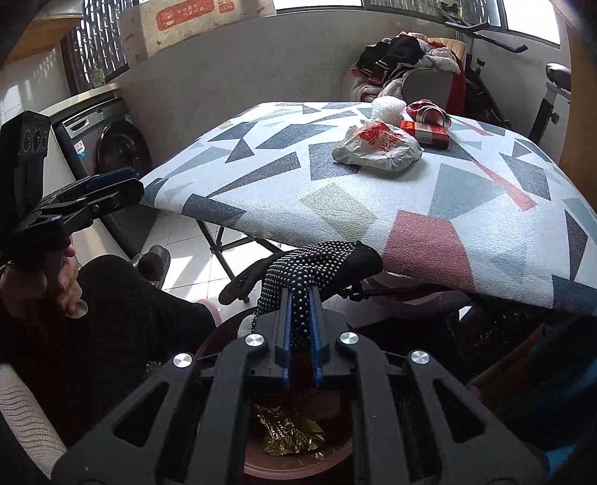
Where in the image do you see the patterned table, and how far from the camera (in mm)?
(428, 231), 183 mm

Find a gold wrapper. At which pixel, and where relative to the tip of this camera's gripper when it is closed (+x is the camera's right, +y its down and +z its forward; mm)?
(287, 437), offset (-19, 278, 135)

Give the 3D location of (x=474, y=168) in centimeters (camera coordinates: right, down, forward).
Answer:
(25.3, -10.3, 24.9)

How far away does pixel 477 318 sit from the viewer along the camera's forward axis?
0.529 m

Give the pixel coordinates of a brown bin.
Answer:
(335, 459)

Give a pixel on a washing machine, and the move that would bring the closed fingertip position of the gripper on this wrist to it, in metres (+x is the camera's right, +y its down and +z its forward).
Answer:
(111, 149), offset (-1.024, -0.530, 0.745)

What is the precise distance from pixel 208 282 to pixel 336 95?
4.047 ft

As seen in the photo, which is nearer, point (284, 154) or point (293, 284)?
point (293, 284)

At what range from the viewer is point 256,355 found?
72mm

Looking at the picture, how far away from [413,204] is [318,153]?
17.5 centimetres

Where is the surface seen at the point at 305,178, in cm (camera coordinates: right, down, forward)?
(0.8, -7.6, 28.1)

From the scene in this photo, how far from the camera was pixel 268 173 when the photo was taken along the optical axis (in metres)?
0.308

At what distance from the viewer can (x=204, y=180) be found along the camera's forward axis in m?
0.334

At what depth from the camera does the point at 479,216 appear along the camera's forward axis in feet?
0.598

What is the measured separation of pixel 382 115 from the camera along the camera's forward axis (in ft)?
1.231

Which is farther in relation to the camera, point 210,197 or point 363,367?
point 210,197

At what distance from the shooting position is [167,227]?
1.164 m

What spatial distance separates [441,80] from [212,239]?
1086mm

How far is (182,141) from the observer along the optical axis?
1272mm

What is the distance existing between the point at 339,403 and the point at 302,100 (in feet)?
4.675

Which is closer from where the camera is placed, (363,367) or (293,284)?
(363,367)
